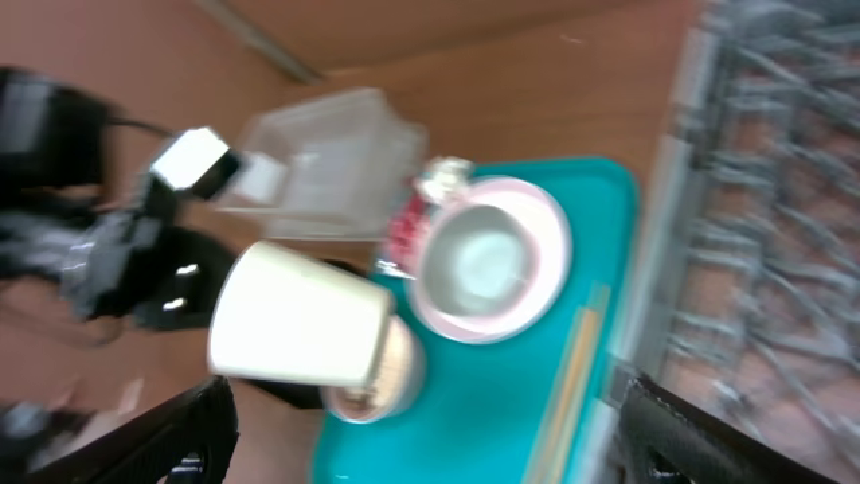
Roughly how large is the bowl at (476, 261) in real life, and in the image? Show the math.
True span ~ 12.0 cm
Edge pixels: (439, 310), (512, 220)
Span in pixels = sqrt((512 - 439)**2 + (310 - 220)**2) = 116 px
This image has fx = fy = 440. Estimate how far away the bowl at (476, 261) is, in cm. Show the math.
Distance from the camera = focal length * true span / span in pixels = 440 * 12.0 / 116 = 45.5 cm
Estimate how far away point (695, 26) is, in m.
0.45
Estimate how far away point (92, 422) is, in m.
0.82
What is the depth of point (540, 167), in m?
0.47
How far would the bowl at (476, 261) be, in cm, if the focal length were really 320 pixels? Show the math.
Distance from the camera = focal length * true span / span in pixels = 320 * 12.0 / 116 = 33.1 cm
